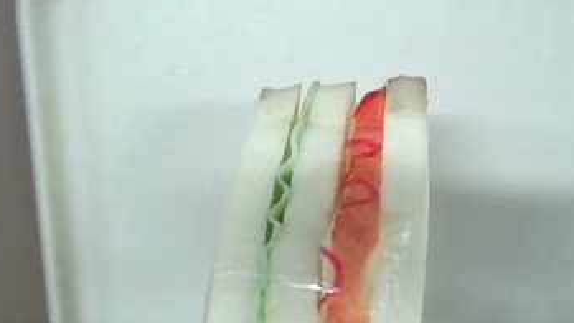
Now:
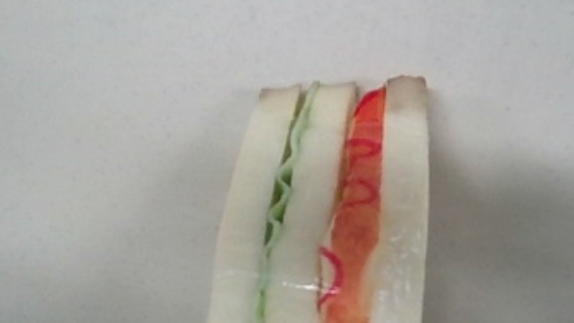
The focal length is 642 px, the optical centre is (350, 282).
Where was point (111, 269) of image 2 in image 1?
hidden
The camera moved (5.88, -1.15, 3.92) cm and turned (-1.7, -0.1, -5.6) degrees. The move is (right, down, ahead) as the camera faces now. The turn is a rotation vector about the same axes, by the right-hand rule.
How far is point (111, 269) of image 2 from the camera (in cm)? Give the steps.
Match in image 1: hidden, so can't triangulate
Depth by eye ≈ 21.1 cm
